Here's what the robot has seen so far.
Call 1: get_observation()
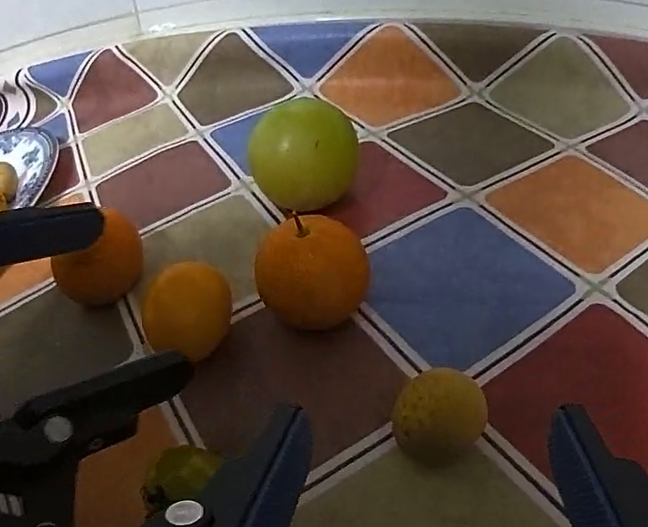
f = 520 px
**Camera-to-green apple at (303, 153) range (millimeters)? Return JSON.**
{"value_mm": 210}

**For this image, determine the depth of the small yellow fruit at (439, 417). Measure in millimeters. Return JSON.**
{"value_mm": 132}

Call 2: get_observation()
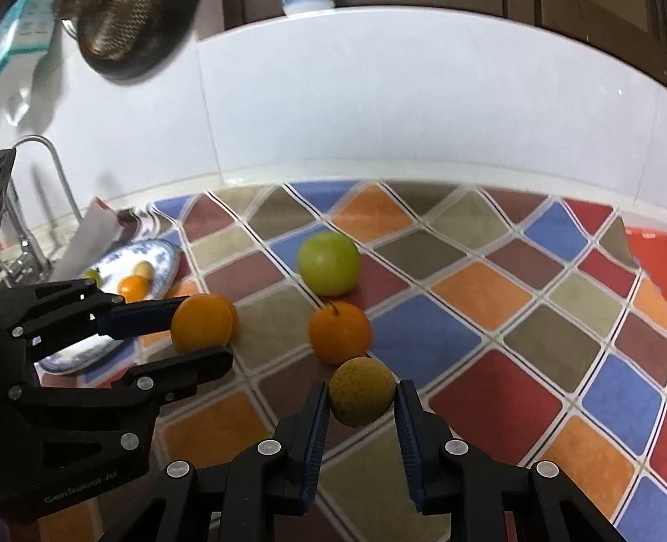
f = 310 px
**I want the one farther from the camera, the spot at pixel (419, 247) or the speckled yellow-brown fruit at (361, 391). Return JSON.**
{"value": "spot at pixel (419, 247)"}

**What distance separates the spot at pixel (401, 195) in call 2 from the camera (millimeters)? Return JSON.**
{"value_mm": 326}

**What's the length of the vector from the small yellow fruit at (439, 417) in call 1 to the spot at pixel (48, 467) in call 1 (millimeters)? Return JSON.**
{"value_mm": 103}

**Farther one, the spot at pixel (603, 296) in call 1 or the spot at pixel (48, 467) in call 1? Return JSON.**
{"value": "spot at pixel (603, 296) in call 1"}

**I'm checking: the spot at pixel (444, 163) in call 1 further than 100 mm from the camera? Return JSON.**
{"value": true}

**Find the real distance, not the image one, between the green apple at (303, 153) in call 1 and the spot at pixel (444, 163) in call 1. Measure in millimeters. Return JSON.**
{"value_mm": 81}

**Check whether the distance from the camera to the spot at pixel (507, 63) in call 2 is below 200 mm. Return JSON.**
{"value": false}

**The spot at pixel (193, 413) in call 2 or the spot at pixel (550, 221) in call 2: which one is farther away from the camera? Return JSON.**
{"value": "spot at pixel (550, 221) in call 2"}

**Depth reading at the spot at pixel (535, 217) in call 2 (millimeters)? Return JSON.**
{"value_mm": 294}

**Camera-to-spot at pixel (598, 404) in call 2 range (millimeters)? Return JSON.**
{"value_mm": 135}

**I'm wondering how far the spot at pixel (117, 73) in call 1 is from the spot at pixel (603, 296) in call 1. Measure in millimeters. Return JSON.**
{"value_mm": 362}

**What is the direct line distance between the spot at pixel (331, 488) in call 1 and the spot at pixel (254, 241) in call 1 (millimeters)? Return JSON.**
{"value_mm": 118}

